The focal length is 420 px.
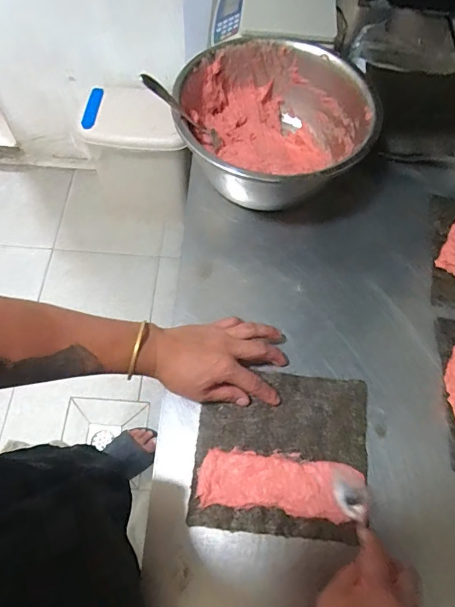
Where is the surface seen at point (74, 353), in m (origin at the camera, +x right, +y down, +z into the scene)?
(-0.151, 0.050, 0.419)

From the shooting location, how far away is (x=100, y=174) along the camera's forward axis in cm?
171.3

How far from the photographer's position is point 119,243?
1612 mm

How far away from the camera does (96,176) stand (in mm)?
1721

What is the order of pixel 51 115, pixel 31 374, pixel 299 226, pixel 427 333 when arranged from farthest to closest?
pixel 51 115
pixel 299 226
pixel 427 333
pixel 31 374

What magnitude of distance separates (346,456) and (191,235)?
0.372 m

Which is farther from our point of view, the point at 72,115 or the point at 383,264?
the point at 72,115

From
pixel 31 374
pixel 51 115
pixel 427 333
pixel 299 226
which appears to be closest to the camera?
pixel 31 374

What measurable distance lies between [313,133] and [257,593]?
670mm

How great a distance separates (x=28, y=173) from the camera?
66.81 inches

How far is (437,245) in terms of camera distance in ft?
2.094

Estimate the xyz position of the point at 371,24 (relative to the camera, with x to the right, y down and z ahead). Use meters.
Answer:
(0.266, -0.518, 0.786)

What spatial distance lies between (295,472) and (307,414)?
2.81 inches

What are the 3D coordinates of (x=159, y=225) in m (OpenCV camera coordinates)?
(-0.263, -0.303, 1.646)

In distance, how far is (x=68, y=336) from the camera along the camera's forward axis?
16.38 inches

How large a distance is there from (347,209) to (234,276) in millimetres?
218

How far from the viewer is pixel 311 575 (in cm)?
45.0

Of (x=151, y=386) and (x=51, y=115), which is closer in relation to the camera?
(x=151, y=386)

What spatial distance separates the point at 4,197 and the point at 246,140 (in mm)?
1374

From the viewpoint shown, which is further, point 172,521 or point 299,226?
point 299,226

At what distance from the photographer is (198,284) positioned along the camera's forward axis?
600 mm

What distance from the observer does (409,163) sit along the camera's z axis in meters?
0.696

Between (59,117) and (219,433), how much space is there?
57.84 inches
